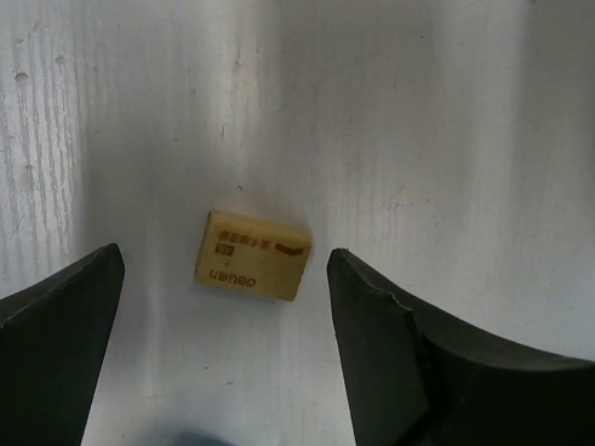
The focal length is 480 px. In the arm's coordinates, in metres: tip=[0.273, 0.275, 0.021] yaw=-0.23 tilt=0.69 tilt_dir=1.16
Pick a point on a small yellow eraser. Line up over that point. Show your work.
Small yellow eraser: at (252, 256)
Where the gripper would land: (223, 258)
Error right in the picture ≈ 0.009 m
Error up in the picture ≈ 0.003 m
Picture right, in the arm's axes = (cos(yaw), sin(yaw)) = (cos(-0.23), sin(-0.23)) = (0.974, -0.228)
Picture up, in the arm's axes = (-sin(yaw), cos(yaw)) = (0.228, 0.974)
Move = error right × picture right + error up × picture up = 0.009 × (0.974, -0.228) + 0.003 × (0.228, 0.974) = (0.009, 0.001) m
Goal = tip + move = (0.273, 0.275) + (0.009, 0.001) = (0.282, 0.276) m
Distance to move = √(0.009² + 0.001²) = 0.009 m
Lined up to begin with (within 0.02 m)? 0.009 < 0.02, so yes
